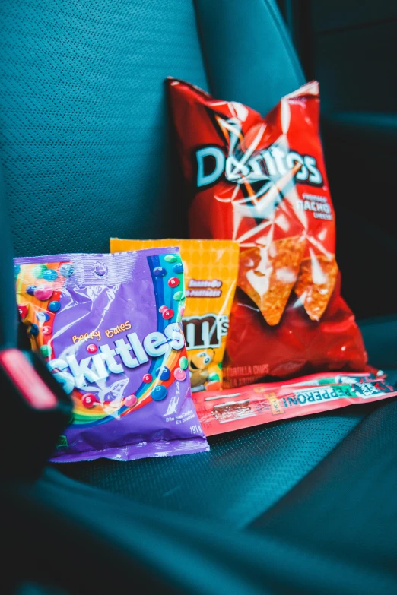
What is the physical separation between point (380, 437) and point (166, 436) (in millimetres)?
271

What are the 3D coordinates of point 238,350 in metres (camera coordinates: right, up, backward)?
(0.06, -0.08, -0.82)

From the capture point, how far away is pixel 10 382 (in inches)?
13.7

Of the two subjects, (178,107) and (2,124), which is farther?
(178,107)

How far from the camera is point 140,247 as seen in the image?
2.53 feet

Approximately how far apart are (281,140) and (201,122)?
0.43 ft

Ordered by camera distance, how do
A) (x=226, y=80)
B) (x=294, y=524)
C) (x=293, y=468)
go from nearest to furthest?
(x=294, y=524) < (x=293, y=468) < (x=226, y=80)

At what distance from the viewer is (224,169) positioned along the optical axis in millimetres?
822

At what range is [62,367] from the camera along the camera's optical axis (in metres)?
0.63

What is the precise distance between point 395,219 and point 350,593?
0.75 metres

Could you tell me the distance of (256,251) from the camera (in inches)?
32.6

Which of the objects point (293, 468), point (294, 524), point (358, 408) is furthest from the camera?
point (358, 408)

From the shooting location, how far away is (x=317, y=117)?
0.91 m

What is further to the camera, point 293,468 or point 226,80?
point 226,80

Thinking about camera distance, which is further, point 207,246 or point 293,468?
point 207,246

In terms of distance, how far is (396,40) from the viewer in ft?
3.92

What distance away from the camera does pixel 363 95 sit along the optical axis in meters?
1.28

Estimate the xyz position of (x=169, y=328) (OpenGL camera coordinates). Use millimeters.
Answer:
(-39, -41, -695)

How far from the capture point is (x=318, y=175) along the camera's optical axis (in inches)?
34.5

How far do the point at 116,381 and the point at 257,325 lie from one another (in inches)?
10.5

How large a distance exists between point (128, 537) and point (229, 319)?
0.46 metres

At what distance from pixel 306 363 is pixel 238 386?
0.38ft

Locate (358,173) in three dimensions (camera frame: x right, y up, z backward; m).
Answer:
(0.31, 0.24, -1.01)
